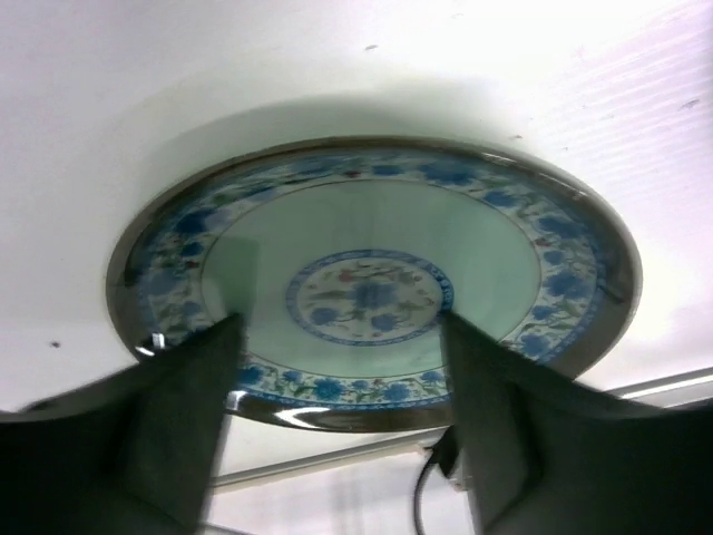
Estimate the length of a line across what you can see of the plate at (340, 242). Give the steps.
Actual size ≈ 16.3 cm
Edges: (108, 285), (638, 285)
Size in the image = 638 − 108 = 530 px
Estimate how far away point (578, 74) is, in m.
0.090
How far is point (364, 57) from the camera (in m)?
0.084
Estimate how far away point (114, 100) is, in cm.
8.5
